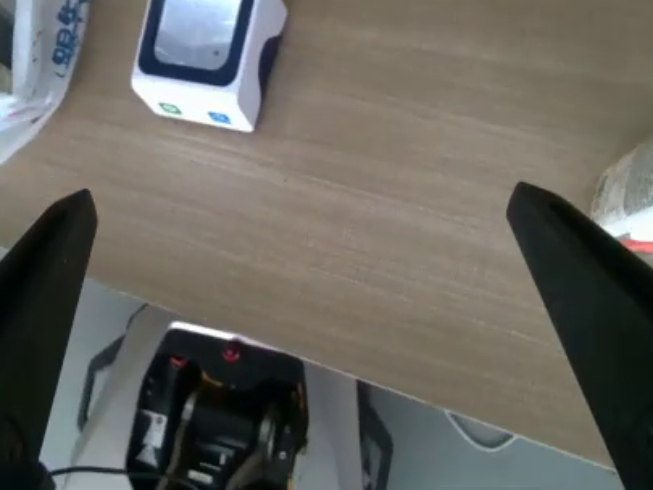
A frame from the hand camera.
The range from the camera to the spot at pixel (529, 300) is 36 centimeters.
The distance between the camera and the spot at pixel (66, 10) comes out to 43 centimeters.
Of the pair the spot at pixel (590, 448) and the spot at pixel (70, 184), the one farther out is the spot at pixel (70, 184).
